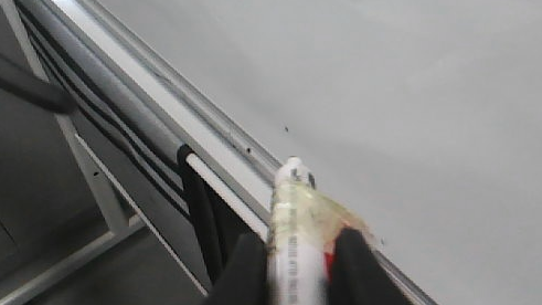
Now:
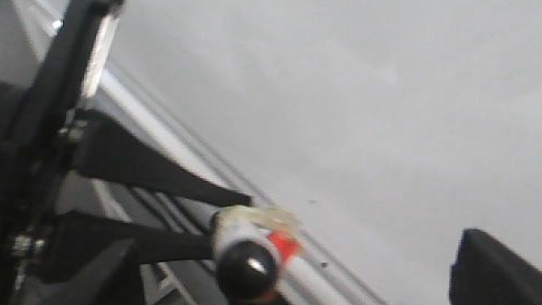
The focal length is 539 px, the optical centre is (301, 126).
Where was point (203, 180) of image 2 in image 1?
moved
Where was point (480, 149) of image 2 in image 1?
[484, 63]
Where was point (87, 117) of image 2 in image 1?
moved
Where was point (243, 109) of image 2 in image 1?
[210, 25]
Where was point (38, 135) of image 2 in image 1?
moved
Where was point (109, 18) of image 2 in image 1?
moved
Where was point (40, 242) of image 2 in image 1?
moved
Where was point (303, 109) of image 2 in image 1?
[278, 22]
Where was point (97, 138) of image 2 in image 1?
moved
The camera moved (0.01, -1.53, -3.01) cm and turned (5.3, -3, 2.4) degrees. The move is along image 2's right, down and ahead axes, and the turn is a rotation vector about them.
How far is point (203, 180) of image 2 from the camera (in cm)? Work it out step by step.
Same point in image 1: it moved, so can't triangulate
Depth by eye ≈ 22.4 cm
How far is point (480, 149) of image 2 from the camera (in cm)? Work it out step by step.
Same point in image 1: (484, 63)
Lens distortion: small
Corrected for the turn = (484, 63) rotated by (-5.3, 3, -2.4) degrees = (513, 104)
Shift in y = 104 - 149 = -45 px
Pixels from centre = 104 - 126 = -22 px
Depth = (focal length × move down - pixels from centre × move ahead) / shift = (539 × (-1.53) - (-22) × (-3.01)) / (-45) = (-824.67 - 66.22) / (-45) = -890.89 / (-45) = 19.8 cm
